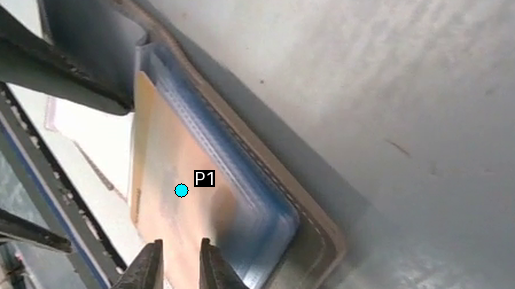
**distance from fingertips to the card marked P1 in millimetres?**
~23 mm

